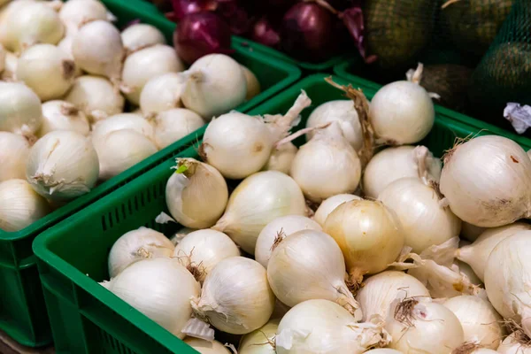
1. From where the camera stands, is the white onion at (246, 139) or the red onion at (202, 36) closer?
the white onion
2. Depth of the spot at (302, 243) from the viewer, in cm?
around 81.9 cm
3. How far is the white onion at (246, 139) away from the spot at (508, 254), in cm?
around 30.2 cm
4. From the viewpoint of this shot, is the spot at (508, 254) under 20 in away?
no
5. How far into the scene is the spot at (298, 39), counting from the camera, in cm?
around 116.9 cm
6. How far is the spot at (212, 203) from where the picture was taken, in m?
around 0.943 m
